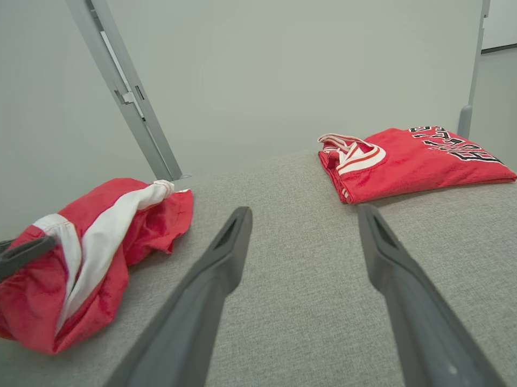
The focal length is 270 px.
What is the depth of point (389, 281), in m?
0.079
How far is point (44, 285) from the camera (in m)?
0.195
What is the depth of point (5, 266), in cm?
17.2
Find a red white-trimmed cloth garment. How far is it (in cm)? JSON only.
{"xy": [54, 302], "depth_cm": 19.2}
